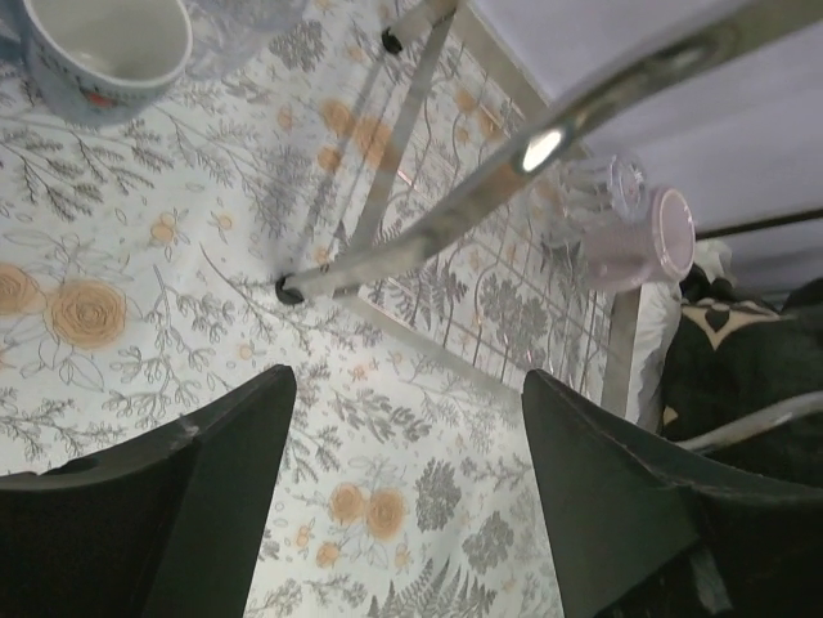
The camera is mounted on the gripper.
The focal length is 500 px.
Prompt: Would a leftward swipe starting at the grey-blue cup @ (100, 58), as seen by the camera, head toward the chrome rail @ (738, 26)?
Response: no

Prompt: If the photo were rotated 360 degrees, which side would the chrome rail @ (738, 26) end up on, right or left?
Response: right

